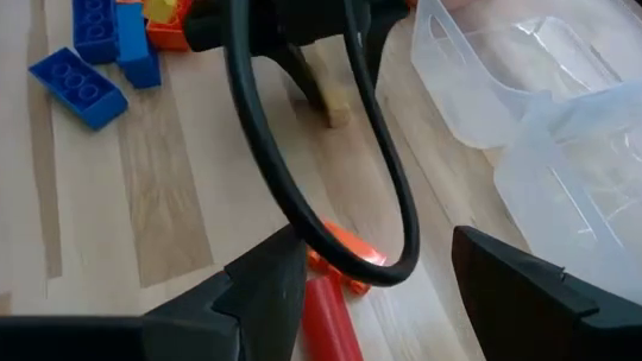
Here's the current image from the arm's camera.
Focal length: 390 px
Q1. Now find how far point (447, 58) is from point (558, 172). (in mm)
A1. approx 127 millimetres

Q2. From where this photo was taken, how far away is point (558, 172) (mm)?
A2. I'd estimate 219 millimetres.

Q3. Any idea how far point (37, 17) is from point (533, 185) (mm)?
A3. It's about 437 millimetres.

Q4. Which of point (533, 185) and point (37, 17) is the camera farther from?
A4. Point (37, 17).

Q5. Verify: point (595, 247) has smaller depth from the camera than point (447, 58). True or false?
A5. true

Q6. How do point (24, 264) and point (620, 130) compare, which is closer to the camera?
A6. Point (24, 264) is nearer the lens.

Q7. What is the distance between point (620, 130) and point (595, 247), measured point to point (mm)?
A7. ~169 millimetres

